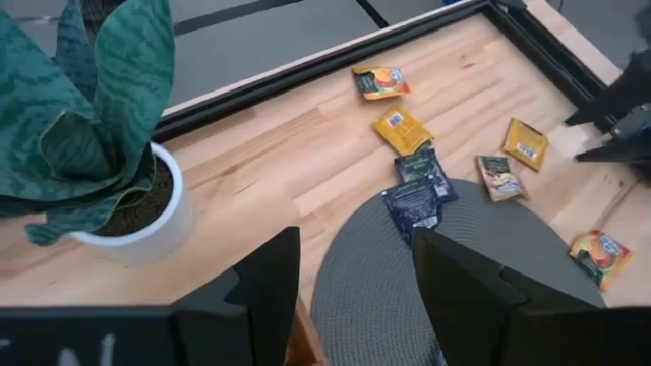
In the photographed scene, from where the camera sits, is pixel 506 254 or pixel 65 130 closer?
pixel 65 130

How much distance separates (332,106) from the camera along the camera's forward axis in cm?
44.6

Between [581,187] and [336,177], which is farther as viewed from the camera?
[581,187]

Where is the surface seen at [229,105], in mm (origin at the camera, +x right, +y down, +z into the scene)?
(-118, -97, 392)

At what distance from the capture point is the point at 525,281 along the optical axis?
68 mm

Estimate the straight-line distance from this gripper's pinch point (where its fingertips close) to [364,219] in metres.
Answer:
0.28

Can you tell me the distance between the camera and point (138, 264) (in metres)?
0.31

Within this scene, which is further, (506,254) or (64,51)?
(506,254)

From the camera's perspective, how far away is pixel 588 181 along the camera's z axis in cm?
49.7

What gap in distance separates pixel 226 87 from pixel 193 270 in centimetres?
22.3

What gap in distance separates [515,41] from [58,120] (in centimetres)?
69.3

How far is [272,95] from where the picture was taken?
425mm

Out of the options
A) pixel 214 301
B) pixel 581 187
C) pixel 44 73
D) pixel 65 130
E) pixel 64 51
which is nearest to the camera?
pixel 214 301

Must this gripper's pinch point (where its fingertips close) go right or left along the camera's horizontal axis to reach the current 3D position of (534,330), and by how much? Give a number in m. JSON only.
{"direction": "right", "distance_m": 0.023}

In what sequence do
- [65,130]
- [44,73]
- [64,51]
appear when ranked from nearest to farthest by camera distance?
[65,130]
[44,73]
[64,51]

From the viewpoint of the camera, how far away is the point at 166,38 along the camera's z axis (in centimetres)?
17.8

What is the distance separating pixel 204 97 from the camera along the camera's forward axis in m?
0.39

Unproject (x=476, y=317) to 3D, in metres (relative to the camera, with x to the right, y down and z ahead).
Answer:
(0.032, 0.028, 0.069)

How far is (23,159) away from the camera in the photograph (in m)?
0.18

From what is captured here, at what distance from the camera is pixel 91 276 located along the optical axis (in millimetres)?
302

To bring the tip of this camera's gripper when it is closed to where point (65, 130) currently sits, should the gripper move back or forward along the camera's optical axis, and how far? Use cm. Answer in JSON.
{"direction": "forward", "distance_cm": 4.7}

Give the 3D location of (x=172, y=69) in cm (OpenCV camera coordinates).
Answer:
(-9.1, -6.8, 19.1)

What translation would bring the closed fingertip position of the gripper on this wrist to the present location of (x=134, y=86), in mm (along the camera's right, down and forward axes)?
(-125, -78, 85)

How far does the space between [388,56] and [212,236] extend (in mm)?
373

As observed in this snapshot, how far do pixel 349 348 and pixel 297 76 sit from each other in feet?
1.08

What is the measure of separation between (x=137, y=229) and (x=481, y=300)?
267 millimetres

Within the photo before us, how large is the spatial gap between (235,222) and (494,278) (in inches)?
12.35
